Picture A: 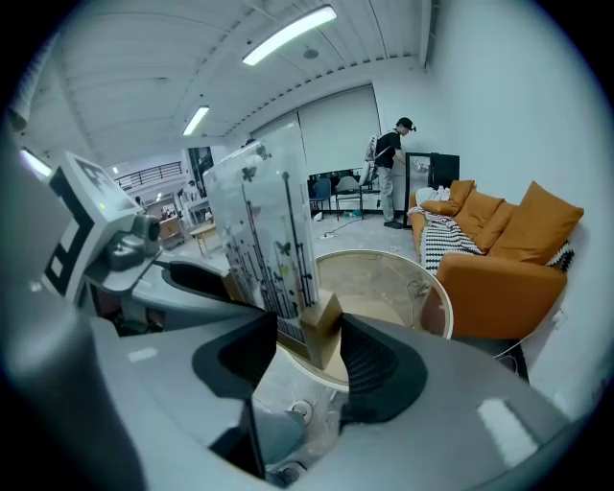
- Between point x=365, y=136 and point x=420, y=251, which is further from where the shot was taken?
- point x=365, y=136
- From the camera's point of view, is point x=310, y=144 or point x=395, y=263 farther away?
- point x=310, y=144
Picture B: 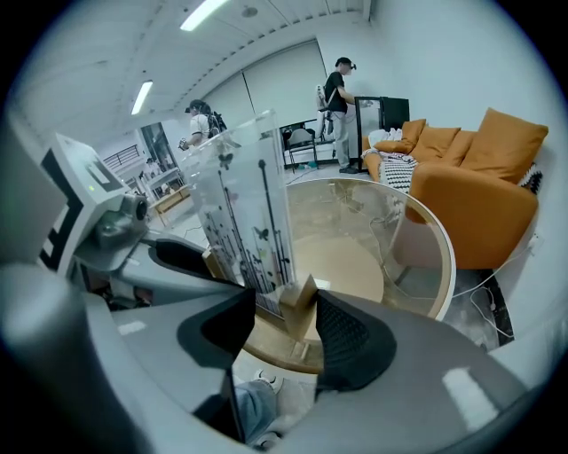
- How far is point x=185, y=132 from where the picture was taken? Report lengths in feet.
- ~10.4 ft
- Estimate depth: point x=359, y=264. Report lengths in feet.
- ~1.5 ft
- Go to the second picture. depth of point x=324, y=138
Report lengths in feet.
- ~7.6 ft
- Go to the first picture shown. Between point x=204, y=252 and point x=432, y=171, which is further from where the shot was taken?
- point x=204, y=252
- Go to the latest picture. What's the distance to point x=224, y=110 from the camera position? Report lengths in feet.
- ~8.7 ft
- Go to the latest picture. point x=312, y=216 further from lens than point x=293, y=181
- no
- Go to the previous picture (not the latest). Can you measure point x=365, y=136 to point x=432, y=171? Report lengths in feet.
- ~4.9 ft
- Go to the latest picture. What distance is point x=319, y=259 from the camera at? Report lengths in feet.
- ~1.7 ft
